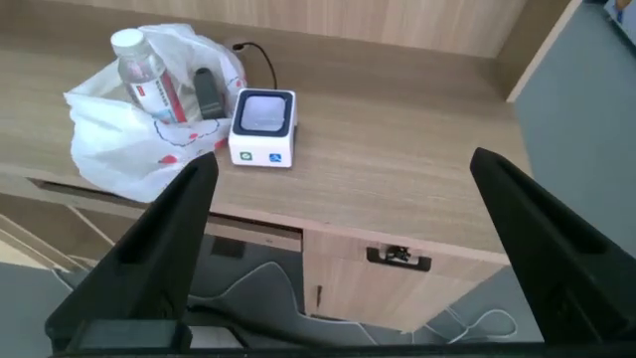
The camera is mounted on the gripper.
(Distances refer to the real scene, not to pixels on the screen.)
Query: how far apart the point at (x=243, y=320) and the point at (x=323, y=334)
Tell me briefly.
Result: Somewhere around 257 millimetres.
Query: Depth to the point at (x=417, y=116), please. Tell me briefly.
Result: I'd estimate 631 millimetres.
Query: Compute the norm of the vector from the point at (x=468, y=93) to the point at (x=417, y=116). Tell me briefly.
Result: Roughly 146 millimetres in a straight line.
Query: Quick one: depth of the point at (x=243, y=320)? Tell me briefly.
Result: 1040 millimetres from the camera.
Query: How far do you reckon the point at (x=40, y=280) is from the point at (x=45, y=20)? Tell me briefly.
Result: roughly 807 millimetres
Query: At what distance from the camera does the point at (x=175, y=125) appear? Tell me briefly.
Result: 479 millimetres, roughly.
